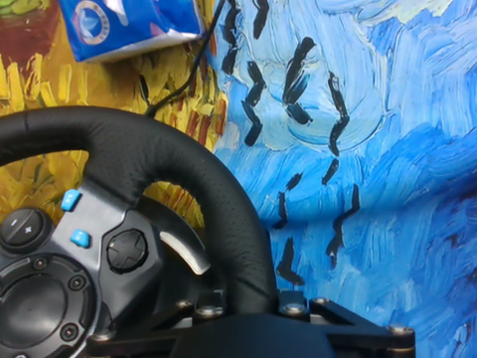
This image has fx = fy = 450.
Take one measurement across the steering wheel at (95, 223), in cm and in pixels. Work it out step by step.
Physical size ≈ 13.7 cm
Opposite edges: (76, 107), (112, 322)
Size in the image = √((112 - 76)² + (322 - 107)²) = 218 px
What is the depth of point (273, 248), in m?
0.420
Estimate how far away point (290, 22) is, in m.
0.361
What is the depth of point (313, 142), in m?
0.385
